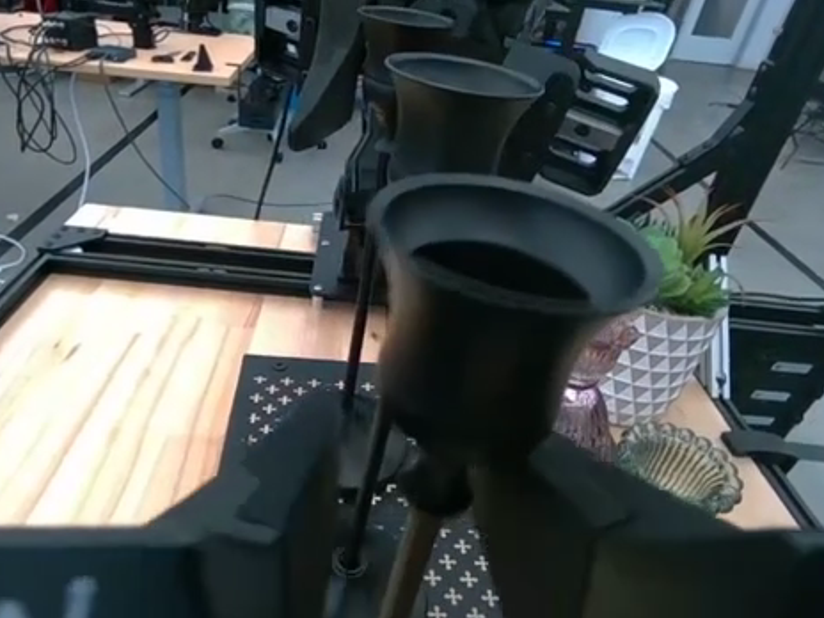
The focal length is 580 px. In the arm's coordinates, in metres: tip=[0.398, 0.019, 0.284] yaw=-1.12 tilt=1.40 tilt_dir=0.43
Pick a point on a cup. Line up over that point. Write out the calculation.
Cup: pixel (507, 297)
Going straight down, the gripper lands at: (404, 418)
Offset right in the picture ≈ 0.004 m
Offset up in the picture ≈ -0.029 m, ignoring height (the point only appears above the landing spot because of the viewpoint)
Picture right, in the arm's axes = (cos(yaw), sin(yaw)) = (cos(-1.12), sin(-1.12)) = (0.436, -0.900)
Picture up, in the arm's axes = (-sin(yaw), cos(yaw)) = (0.900, 0.436)
Move = offset right · picture right + offset up · picture up = 0.004 · (0.436, -0.900) + (-0.029) · (0.900, 0.436) = (-0.024, -0.016) m
Goal = tip + move = (0.398, 0.019) + (-0.024, -0.016) = (0.374, 0.003) m
Distance to move = √((-0.024)² + (-0.016)²) = 0.029 m
Lined up to begin with (within 0.02 m)? 0.029 ≥ 0.02, so no
